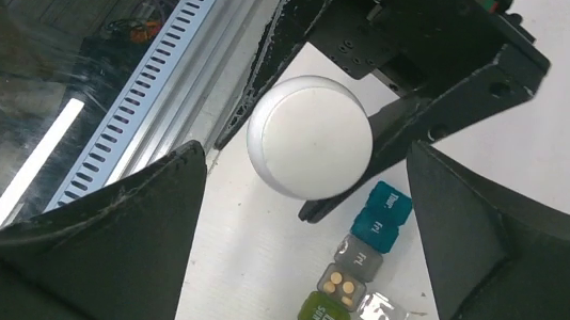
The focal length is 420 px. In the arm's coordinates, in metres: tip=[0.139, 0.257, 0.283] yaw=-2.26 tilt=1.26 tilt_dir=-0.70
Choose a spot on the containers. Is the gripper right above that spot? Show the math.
Containers: pixel (374, 225)
Spot straight below the gripper: (307, 151)
Error right in the picture ≈ 0.069 m
Error up in the picture ≈ -0.003 m
Picture right, in the arm's axes = (cos(yaw), sin(yaw)) = (cos(-2.26), sin(-2.26)) = (-0.636, -0.772)
Picture up, in the arm's axes = (-sin(yaw), cos(yaw)) = (0.772, -0.636)
Move = error right × picture right + error up × picture up = 0.069 × (-0.636, -0.772) + (-0.003) × (0.772, -0.636) = (-0.046, -0.051) m
New position = tip + move = (0.139, 0.257) + (-0.046, -0.051) = (0.093, 0.206) m
Distance to move = √((-0.046)² + (-0.051)²) = 0.069 m
Lined up (within 0.02 m)? 0.069 ≥ 0.02, so no
